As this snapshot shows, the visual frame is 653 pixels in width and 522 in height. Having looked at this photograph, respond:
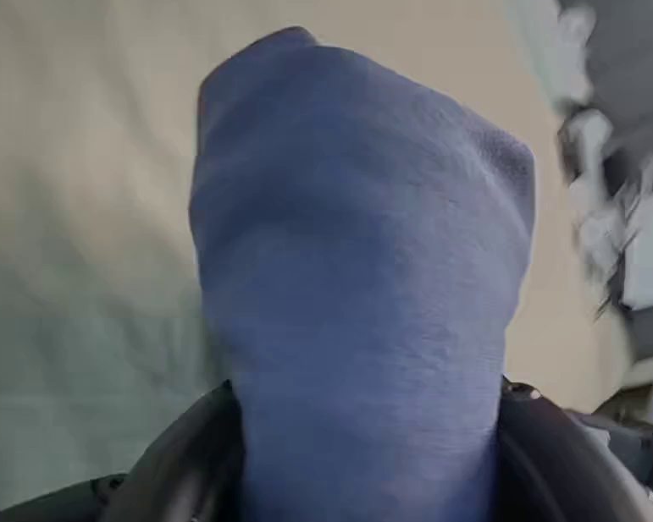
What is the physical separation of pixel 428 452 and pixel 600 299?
748 mm

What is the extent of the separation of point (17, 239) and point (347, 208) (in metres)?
0.112

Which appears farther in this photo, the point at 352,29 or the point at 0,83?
the point at 352,29

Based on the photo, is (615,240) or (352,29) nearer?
(352,29)

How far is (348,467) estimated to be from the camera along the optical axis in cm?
7.3

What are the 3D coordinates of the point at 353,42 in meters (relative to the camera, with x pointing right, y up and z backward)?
(0.017, 0.153, -0.314)

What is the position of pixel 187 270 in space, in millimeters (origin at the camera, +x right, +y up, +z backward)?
(-52, -5, -177)

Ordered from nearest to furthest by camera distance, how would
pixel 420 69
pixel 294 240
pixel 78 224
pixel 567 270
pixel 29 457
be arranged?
1. pixel 294 240
2. pixel 29 457
3. pixel 78 224
4. pixel 420 69
5. pixel 567 270

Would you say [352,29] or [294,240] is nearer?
[294,240]

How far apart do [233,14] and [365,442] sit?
0.733ft

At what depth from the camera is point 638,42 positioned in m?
0.831

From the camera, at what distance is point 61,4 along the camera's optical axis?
5.94 inches

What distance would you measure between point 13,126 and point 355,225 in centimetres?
12.7

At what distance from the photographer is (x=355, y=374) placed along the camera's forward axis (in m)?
0.075

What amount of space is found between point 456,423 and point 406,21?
409 mm

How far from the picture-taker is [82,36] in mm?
158

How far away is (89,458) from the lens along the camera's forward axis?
0.132 meters

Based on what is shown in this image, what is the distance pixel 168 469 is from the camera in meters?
0.077

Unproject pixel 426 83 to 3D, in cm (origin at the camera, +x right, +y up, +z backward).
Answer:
(8.6, 15.4, -39.2)

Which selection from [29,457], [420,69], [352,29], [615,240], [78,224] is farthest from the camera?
[615,240]

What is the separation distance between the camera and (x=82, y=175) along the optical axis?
0.499 ft

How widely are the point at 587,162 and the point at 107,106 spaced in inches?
31.01

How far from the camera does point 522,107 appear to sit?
2.109 feet
